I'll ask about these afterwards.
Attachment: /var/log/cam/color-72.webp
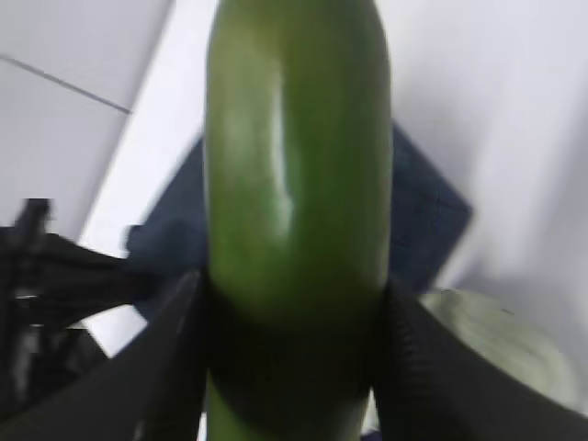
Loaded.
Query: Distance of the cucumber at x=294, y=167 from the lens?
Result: The depth is 83 mm.
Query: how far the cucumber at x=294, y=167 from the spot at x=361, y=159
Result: Around 13 mm, point to point.
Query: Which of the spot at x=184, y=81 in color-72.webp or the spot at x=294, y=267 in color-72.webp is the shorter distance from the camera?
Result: Closer: the spot at x=294, y=267 in color-72.webp
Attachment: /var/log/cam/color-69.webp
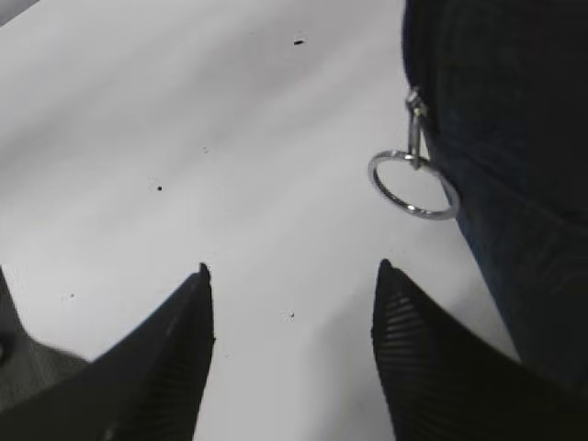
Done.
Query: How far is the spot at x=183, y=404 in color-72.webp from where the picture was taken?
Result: Looks like 75 mm.
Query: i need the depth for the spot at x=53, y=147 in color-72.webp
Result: Estimated at 701 mm.
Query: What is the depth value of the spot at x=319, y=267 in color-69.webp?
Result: Depth: 211 mm.
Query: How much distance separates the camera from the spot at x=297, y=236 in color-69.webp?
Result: Looks like 225 mm.
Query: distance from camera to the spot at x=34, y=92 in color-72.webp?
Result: Roughly 650 mm from the viewpoint.
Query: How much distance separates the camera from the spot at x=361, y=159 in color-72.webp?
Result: Roughly 86 mm from the viewpoint.
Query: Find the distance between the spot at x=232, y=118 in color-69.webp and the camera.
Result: 299 mm.
